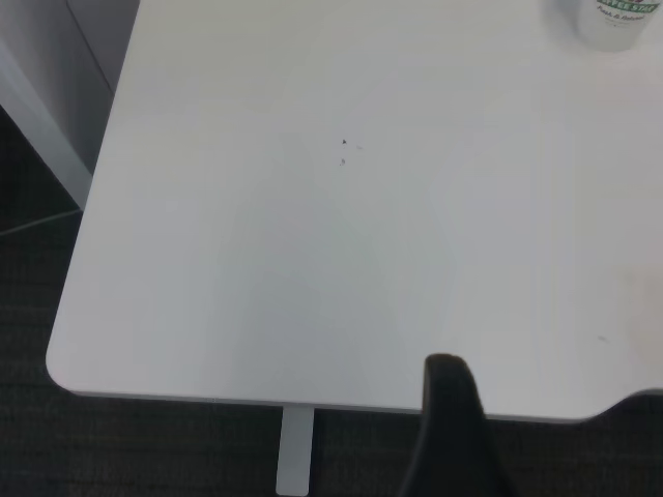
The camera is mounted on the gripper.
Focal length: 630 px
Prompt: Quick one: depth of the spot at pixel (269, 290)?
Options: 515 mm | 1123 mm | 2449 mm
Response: 515 mm

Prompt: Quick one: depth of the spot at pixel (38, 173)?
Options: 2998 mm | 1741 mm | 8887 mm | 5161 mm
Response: 1741 mm

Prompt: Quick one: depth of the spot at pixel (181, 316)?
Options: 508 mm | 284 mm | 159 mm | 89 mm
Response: 508 mm

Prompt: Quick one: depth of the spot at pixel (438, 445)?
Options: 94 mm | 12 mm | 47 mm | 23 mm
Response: 94 mm

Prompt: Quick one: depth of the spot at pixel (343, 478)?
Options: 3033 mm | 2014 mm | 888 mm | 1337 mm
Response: 1337 mm

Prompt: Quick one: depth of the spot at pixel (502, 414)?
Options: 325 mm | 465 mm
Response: 465 mm

